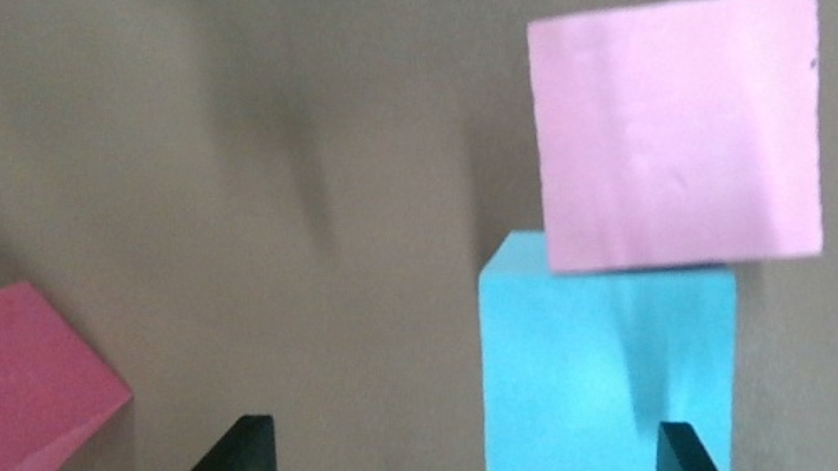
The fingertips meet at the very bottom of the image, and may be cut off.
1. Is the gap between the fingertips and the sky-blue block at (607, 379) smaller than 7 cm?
yes
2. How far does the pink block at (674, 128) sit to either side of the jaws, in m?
right 0.048 m
